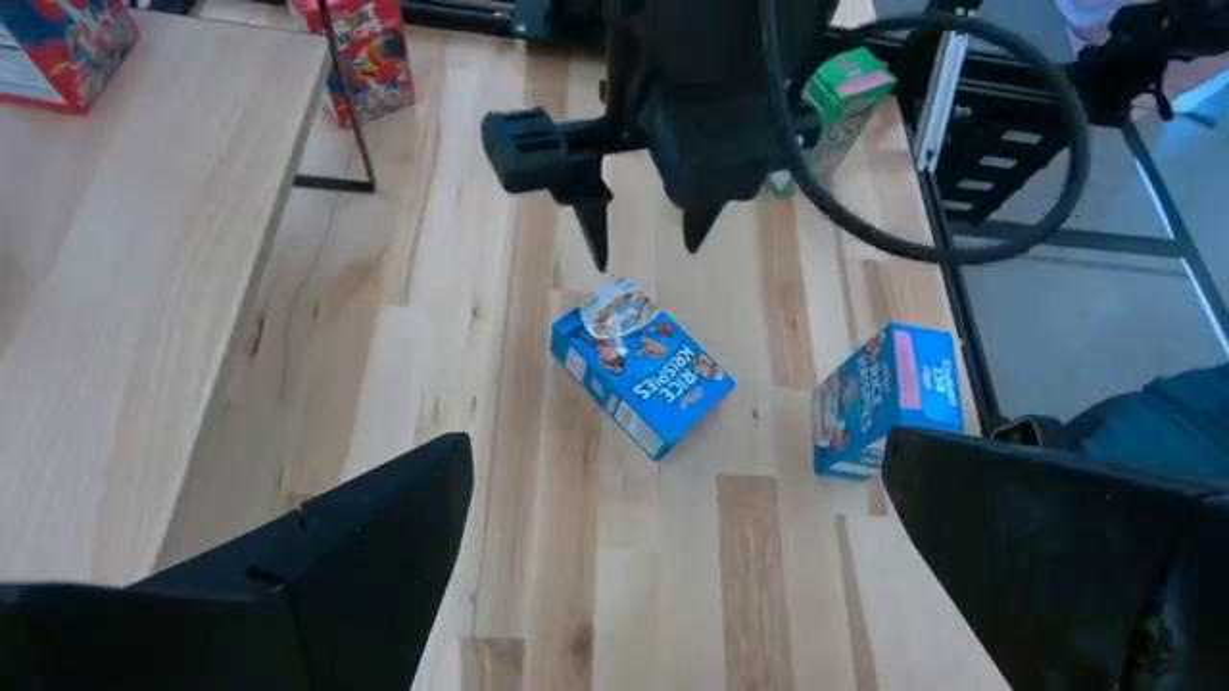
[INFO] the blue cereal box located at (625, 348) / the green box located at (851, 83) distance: 293 millimeters.
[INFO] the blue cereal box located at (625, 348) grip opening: 85 millimeters.
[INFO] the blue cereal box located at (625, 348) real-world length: 119 millimeters.
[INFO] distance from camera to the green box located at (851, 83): 508 millimeters.
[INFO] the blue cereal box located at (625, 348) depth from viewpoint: 453 millimeters.
